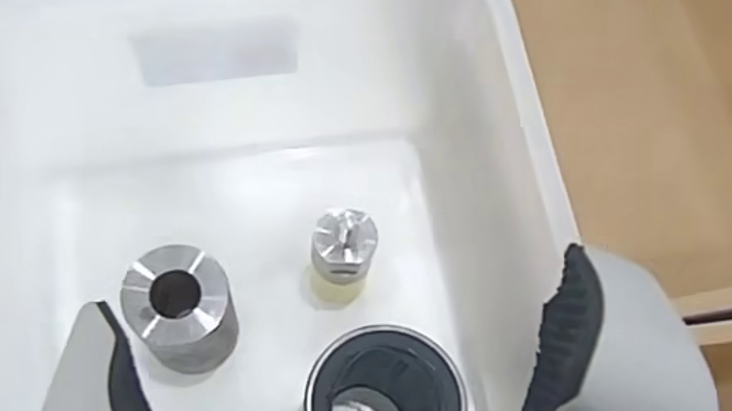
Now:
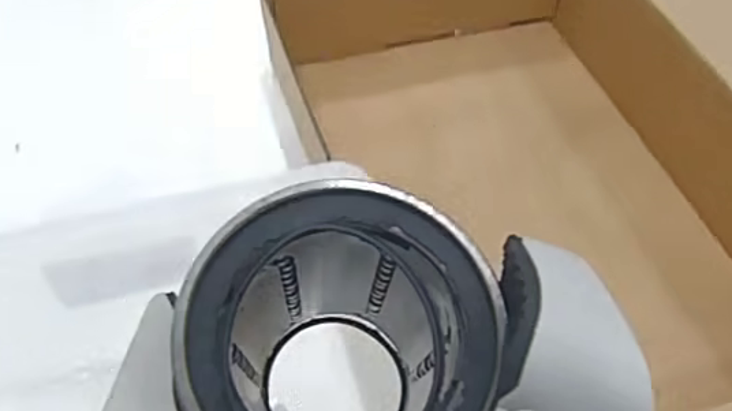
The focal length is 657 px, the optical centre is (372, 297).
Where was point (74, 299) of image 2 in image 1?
[156, 77]
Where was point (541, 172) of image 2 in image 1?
[640, 12]
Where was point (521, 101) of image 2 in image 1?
out of view
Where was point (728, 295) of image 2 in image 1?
out of view
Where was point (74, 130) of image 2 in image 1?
out of view
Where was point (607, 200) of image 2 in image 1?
[704, 52]
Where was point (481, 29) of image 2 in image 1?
out of view
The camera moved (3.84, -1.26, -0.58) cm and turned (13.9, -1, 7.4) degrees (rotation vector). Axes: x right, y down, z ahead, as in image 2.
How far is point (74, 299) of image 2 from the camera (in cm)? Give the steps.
In image 1: (156, 77)
Lens distortion: small
With the camera's turn undone = (156, 77) rotated by (-13.9, 1, -7.4) degrees = (163, 271)
Shift in x = 163 - 74 = 89 px
Pixels from centre = 163 - 372 = -209 px
Depth = (focal length * move right - pixels from centre * move ahead) / shift = (657 * 3.84 - (-209) * (-0.58)) / 89 = (2522.88 - 121.22) / 89 = 2401.66 / 89 = 27.0 cm
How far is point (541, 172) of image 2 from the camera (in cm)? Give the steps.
In image 1: (640, 12)
Lens distortion: too large to triangulate
Estimated depth ~ 38.8 cm
